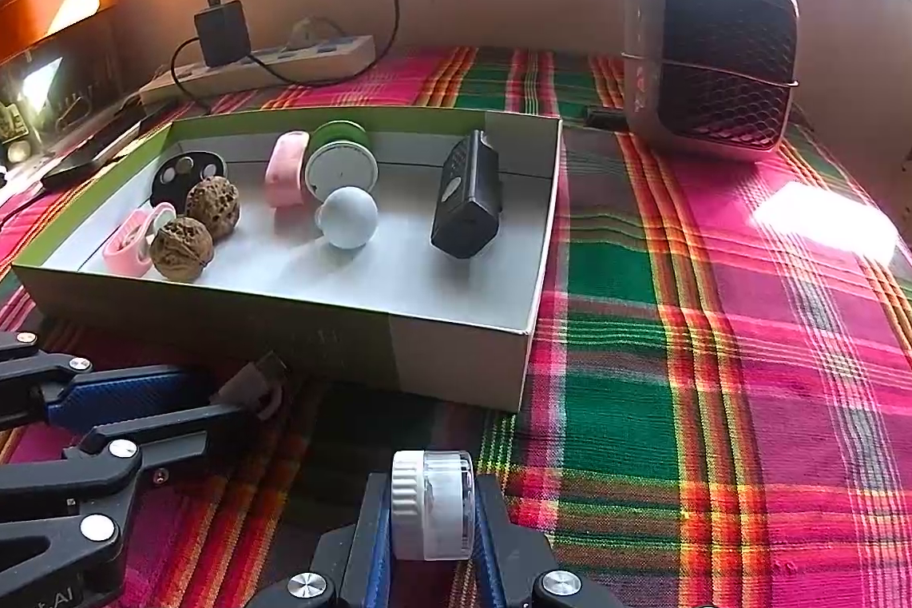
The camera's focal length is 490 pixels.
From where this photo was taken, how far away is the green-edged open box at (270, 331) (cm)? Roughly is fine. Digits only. 15
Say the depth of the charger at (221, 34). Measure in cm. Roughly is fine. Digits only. 38
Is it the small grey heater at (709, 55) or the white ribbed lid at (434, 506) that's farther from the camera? small grey heater
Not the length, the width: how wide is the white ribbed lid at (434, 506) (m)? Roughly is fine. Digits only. 0.02
